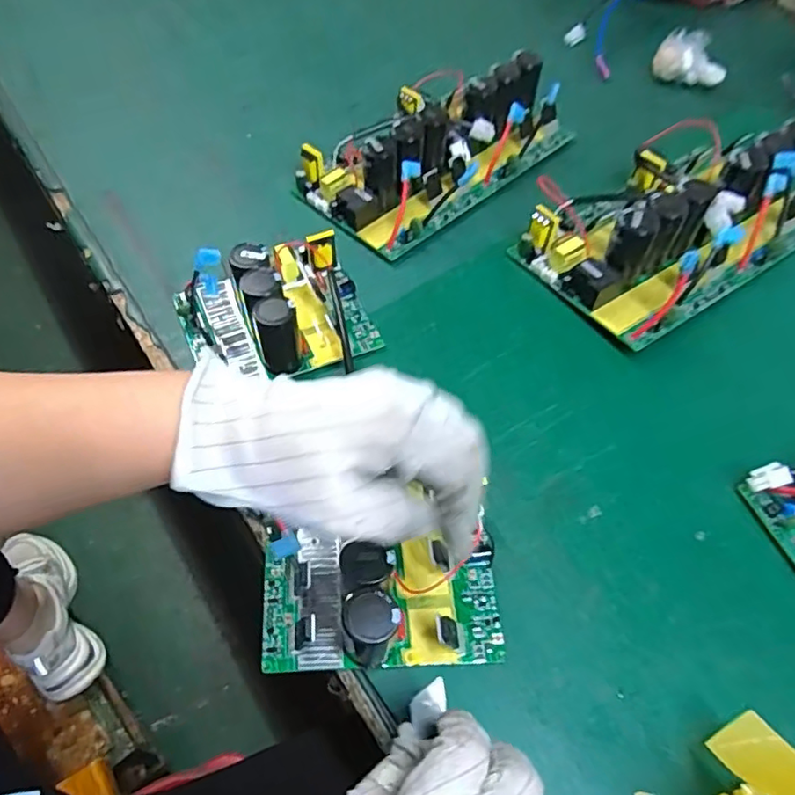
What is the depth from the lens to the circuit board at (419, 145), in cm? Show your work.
Opposite edges: (301, 200), (542, 63)
Actual size parallel to the image plane ≈ 24.8 cm
Size in the image = √((542 − 301)² + (200 − 63)²) = 277 px
Focal length ≈ 590 px
Depth = focal length × actual size ÷ size in the image = 590 × 24.8 ÷ 277 = 52.8 cm
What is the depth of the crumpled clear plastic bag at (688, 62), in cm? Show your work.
Opposite edges: (650, 70), (726, 71)
Actual size parallel to the image plane ≈ 7.6 cm
Size in the image = √((726 − 650)² + (71 − 70)²) = 76 px
Depth = focal length × actual size ÷ size in the image = 590 × 7.6 ÷ 76 = 59.0 cm
